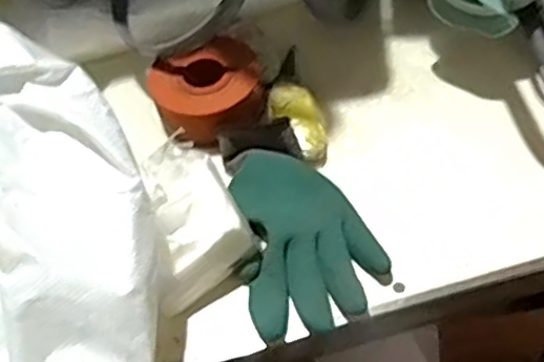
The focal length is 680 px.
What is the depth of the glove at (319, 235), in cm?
54.9
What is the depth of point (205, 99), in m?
0.596
